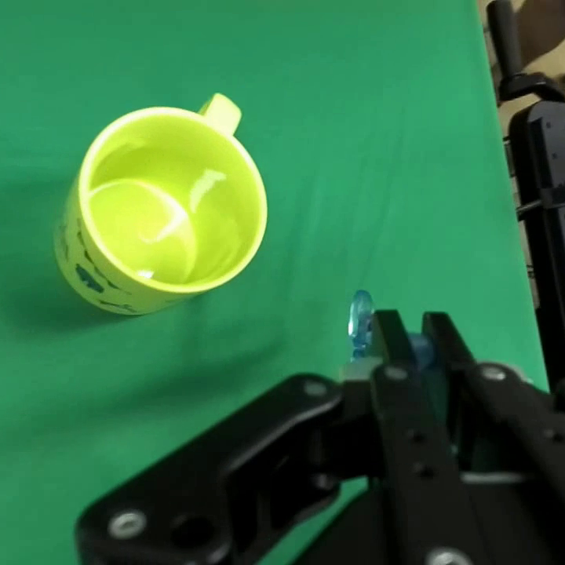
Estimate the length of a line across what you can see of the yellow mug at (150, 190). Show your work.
Physical span ≈ 8.4 cm
Edges: (127, 114), (183, 299)
Span in pixels = √((183 - 127)² + (299 - 114)²) = 193 px
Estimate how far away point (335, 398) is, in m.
0.119
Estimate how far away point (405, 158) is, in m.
0.463
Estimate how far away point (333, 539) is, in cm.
8.4
